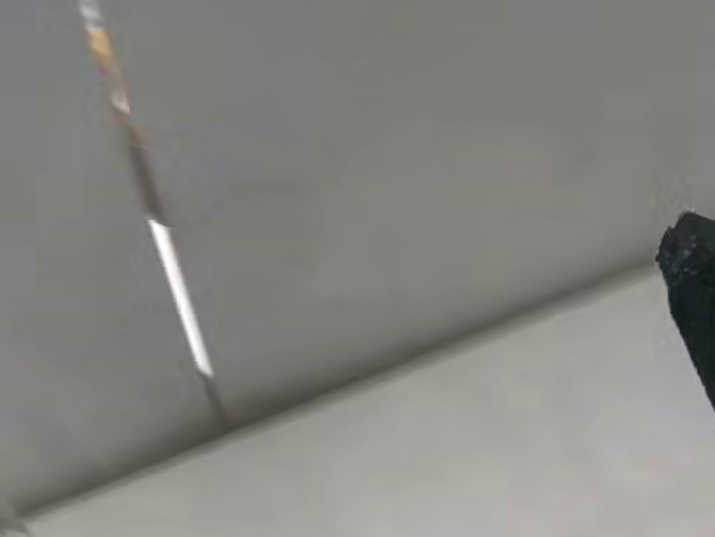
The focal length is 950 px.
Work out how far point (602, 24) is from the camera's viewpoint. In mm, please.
I'd estimate 402 mm.
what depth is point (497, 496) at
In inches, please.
The camera is 18.2 in from point (497, 496).
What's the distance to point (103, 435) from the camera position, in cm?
I'd say 45.9 cm.
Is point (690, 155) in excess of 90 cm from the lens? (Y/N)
N.
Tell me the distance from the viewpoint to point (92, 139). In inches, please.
Roughly 13.2 in.
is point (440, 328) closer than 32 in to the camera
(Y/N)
Y.
